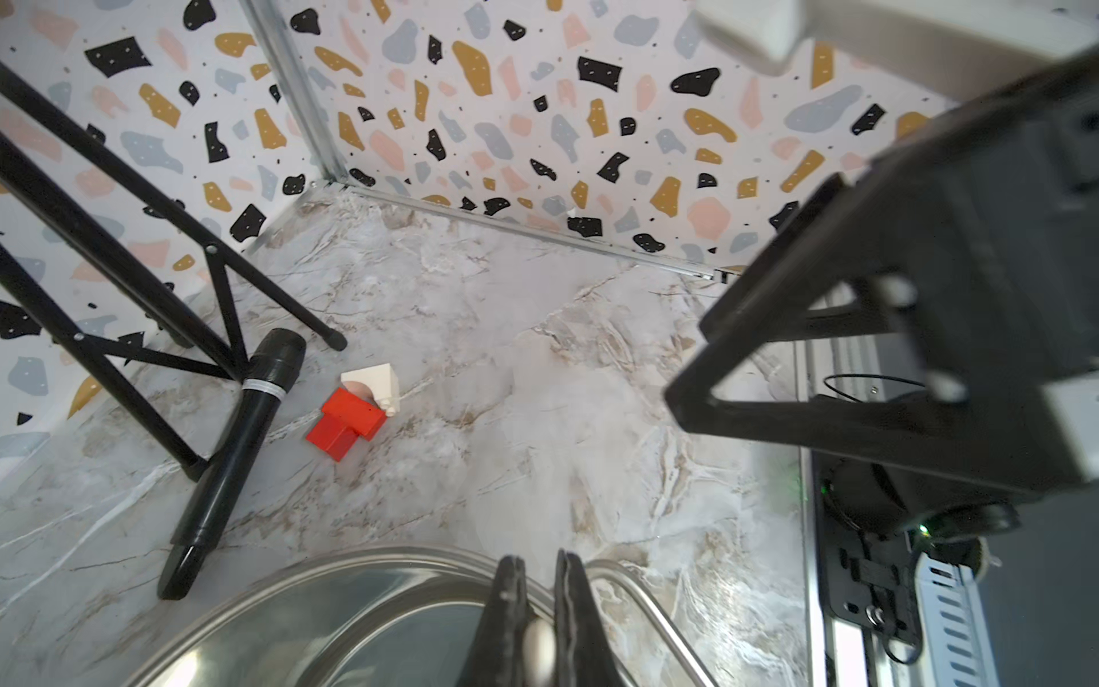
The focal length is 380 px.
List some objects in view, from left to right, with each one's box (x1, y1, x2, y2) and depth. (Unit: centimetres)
- black tripod: [0, 64, 347, 598]; 37.6 cm
- black microphone: [157, 329, 306, 600]; 38.4 cm
- red toy block: [306, 415, 358, 462]; 35.8 cm
- red toy block: [321, 387, 387, 440]; 38.0 cm
- white toy block: [341, 364, 400, 417]; 38.3 cm

